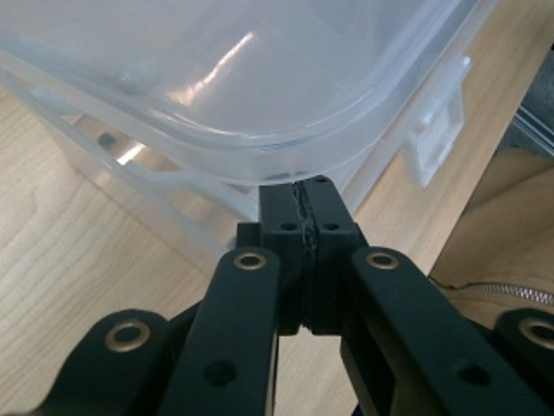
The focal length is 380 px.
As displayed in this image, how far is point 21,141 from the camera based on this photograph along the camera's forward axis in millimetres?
254

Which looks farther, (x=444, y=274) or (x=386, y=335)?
(x=444, y=274)

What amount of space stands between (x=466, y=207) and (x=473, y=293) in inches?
3.49

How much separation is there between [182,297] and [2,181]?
143mm

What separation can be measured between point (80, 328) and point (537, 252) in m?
0.311

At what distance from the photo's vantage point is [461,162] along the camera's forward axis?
0.334 meters

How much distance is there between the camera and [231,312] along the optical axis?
63mm

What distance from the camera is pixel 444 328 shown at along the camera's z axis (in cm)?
5.9

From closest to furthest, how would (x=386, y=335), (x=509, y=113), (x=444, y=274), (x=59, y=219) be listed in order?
(x=386, y=335)
(x=59, y=219)
(x=444, y=274)
(x=509, y=113)

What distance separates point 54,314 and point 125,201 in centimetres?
8.2

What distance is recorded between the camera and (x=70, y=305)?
0.756 feet

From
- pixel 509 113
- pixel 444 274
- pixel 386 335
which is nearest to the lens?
pixel 386 335

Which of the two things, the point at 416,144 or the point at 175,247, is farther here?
the point at 175,247

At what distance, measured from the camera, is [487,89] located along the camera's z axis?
368 mm

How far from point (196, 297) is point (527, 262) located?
23.1 centimetres

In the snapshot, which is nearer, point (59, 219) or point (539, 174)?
point (59, 219)

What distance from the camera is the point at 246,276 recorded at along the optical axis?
7.3 cm

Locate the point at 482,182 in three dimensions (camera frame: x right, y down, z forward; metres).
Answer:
(0.189, -0.023, 0.352)

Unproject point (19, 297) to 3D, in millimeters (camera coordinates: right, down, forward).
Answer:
(-159, 55, 226)

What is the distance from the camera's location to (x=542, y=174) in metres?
0.364

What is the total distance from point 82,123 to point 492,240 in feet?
1.109

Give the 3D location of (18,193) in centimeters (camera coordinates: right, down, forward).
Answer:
(-17.3, -1.0, 24.4)

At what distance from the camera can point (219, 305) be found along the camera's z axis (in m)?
0.065
